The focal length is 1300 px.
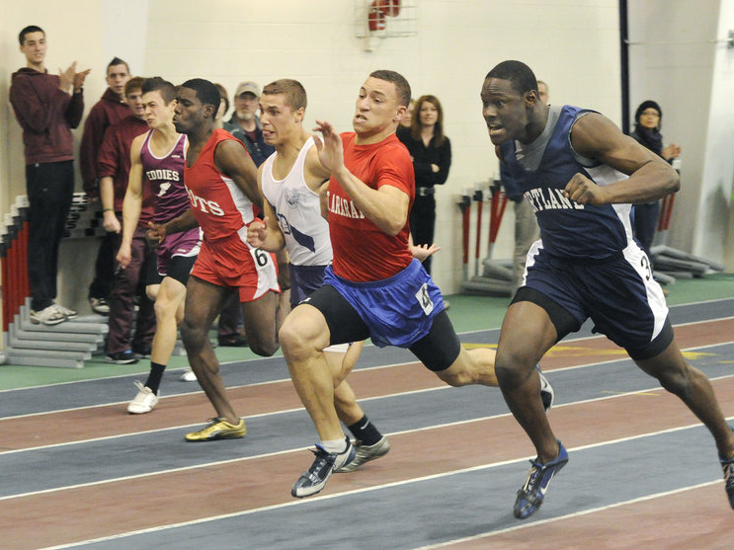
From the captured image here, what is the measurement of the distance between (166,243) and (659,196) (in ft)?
13.4

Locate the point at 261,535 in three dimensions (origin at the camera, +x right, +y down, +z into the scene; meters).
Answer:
(-0.45, 1.10, 5.50)

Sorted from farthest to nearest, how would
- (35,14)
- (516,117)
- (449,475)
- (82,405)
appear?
(35,14) > (82,405) > (449,475) > (516,117)

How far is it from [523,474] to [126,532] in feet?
6.62

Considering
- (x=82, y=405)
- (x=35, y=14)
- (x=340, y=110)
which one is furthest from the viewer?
(x=340, y=110)

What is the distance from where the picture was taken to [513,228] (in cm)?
1560

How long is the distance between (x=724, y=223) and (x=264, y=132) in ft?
35.9

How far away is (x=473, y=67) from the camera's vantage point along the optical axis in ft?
48.8

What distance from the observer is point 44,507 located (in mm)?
6189

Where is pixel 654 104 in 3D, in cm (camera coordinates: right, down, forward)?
(320, -190, 1444)

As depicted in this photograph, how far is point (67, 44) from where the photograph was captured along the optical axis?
36.8 ft

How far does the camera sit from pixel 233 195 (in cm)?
773

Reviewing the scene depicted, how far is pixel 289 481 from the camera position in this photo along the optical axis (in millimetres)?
6543

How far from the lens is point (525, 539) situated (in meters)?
5.35

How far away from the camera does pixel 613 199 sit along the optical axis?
5015 millimetres

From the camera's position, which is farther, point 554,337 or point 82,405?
point 82,405

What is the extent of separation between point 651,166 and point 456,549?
1.73 m

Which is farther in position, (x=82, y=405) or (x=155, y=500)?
(x=82, y=405)

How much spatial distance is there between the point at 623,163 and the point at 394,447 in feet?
8.64

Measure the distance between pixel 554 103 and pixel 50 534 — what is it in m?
10.9

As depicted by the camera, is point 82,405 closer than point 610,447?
No

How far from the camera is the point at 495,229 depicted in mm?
14878

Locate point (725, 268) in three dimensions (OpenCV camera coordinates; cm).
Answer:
(458, -9, 1659)
